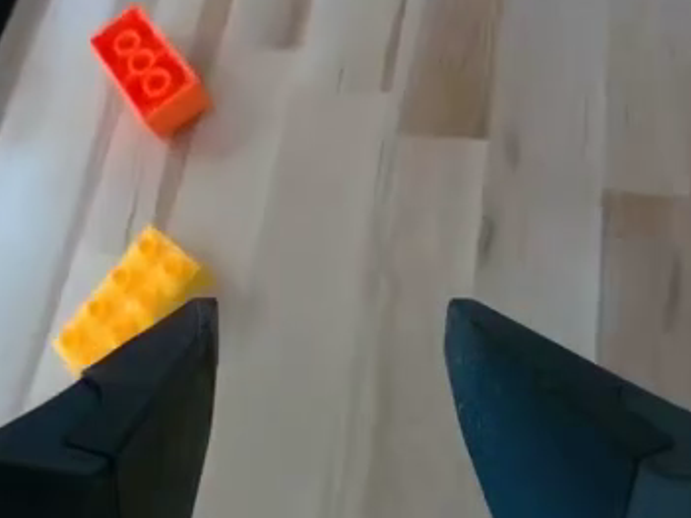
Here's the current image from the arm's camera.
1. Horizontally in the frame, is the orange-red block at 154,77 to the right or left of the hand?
Left
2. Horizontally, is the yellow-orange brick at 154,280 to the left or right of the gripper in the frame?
Left
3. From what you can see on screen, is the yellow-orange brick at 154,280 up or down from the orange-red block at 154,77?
Down
